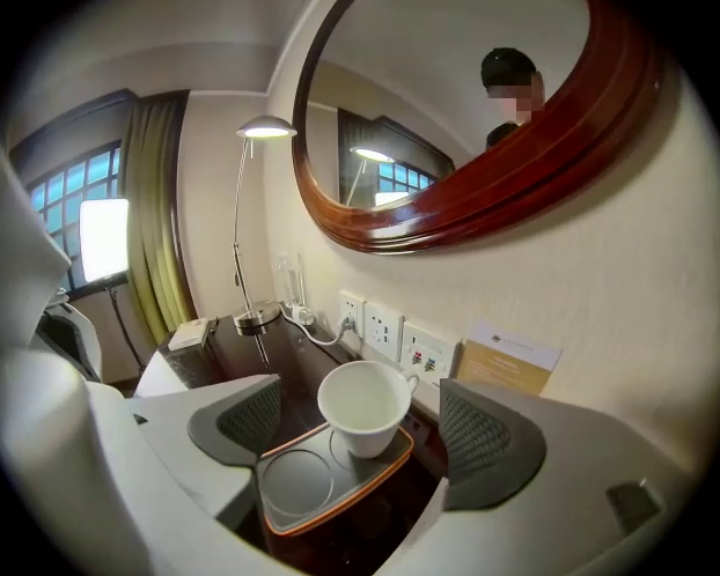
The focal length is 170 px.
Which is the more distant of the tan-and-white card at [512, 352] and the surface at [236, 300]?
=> the surface at [236, 300]
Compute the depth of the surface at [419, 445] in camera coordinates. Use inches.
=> ~7 inches
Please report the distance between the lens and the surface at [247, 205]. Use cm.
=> ~102 centimetres
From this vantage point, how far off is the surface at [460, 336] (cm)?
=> ~19 centimetres
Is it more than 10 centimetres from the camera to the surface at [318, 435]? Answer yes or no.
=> yes
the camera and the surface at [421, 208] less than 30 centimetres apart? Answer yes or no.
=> yes
